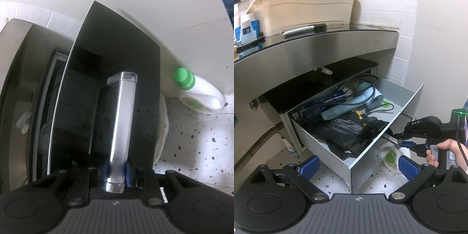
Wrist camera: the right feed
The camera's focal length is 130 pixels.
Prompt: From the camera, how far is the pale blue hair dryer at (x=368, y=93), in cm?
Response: The depth is 49.4 cm.

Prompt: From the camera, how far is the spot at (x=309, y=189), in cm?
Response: The depth is 6.5 cm.

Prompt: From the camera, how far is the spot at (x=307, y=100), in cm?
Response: The depth is 34.3 cm.

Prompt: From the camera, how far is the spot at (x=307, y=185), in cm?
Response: The depth is 6.9 cm.

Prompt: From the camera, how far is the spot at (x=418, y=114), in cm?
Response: The depth is 56.0 cm.

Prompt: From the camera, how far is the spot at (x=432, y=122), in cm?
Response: The depth is 23.7 cm.

